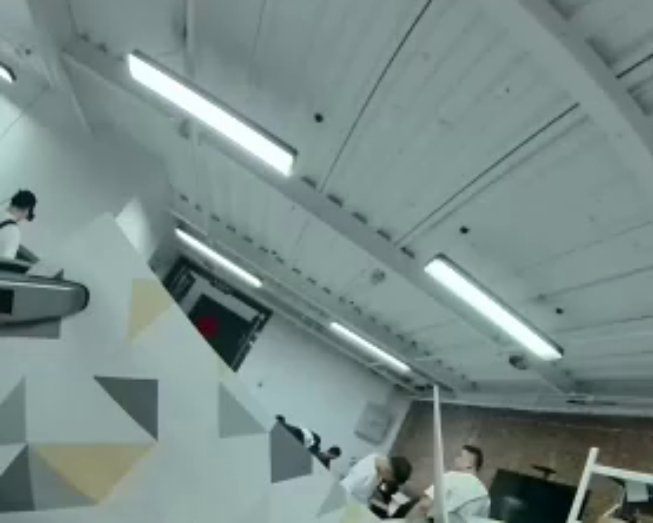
The distance from the camera to pixel (x=276, y=111) is 2.31 m.
The distance from the camera to pixel (x=427, y=168) is 1.98 m.
The distance from the camera to pixel (x=611, y=387) is 2.41 m.
The distance from the camera to pixel (x=236, y=215) is 4.06 m.
The distance from the camera to the ceiling lights at (x=493, y=307) is 2.03 m.
The distance from the camera to pixel (x=166, y=210) is 4.64 m.
The camera sees pixel (x=328, y=396) at a depth of 5.48 m.
